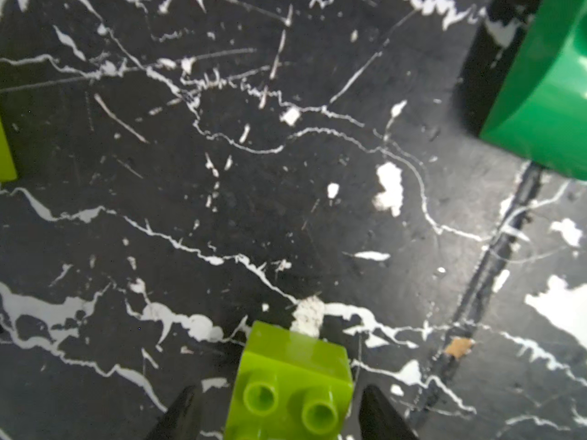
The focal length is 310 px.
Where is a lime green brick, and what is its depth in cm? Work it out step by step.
Position in the image: (294, 386)
Opposite edges: (233, 390), (342, 423)
Size in pixels = sqrt((342 - 233)^2 + (423 - 390)^2) = 114 px
Real size ≈ 3.0 cm
Depth = focal length * real size / size in pixels = 310 * 3.0 / 114 = 8.2 cm
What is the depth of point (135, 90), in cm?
9.4
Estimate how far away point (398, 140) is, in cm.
9.0
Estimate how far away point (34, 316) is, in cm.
10.9
